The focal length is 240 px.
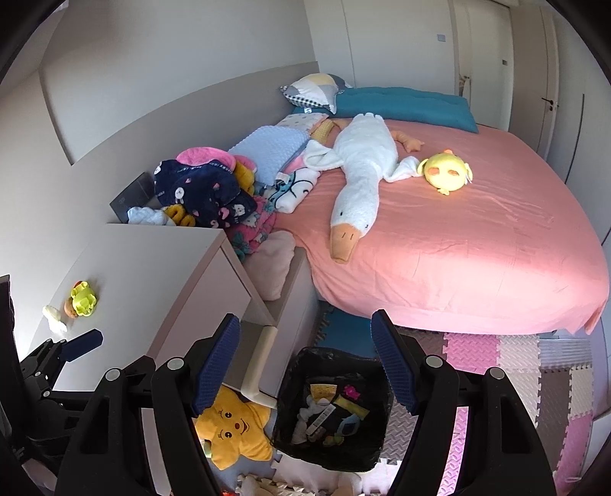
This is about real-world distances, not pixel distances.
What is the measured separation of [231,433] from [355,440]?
440mm

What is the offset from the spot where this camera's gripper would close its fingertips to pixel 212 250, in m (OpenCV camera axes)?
(-0.142, -0.045, 0.207)

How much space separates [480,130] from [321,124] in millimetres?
1245

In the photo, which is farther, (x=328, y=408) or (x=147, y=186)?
(x=328, y=408)

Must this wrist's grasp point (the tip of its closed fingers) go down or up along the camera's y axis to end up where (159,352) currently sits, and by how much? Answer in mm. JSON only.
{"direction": "down", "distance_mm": 87}

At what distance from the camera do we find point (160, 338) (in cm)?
24.5

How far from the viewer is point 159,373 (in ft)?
0.211

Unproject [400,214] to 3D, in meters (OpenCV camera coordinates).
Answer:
(0.311, -0.137, 0.714)

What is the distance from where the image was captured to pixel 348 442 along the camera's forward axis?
2.030 ft

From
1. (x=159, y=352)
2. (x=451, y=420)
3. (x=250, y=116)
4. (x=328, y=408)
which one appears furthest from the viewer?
(x=250, y=116)

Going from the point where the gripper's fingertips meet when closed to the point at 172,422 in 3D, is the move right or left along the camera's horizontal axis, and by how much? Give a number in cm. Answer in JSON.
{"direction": "left", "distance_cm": 3.9}

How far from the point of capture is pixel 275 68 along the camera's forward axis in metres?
1.238

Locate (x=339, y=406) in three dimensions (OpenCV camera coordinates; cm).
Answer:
(12.6, 55.0, 72.4)

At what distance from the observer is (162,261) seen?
329mm

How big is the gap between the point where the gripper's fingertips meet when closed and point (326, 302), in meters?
0.981

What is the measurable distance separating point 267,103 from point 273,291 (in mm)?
1228

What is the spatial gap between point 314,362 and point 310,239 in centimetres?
41.7

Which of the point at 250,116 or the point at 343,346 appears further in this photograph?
the point at 250,116

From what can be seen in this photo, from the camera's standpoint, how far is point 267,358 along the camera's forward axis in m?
0.548

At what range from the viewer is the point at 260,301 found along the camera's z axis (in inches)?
20.01

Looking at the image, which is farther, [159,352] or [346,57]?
[346,57]

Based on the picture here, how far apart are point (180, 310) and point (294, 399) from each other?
0.615m

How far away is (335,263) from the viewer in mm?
738

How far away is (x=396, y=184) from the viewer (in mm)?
822

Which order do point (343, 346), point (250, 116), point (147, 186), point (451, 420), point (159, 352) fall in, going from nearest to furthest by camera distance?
point (451, 420) → point (159, 352) → point (147, 186) → point (343, 346) → point (250, 116)

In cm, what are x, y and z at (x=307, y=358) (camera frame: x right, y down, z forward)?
(1.0, 34.4, 73.7)

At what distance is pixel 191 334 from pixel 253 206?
42.7 cm
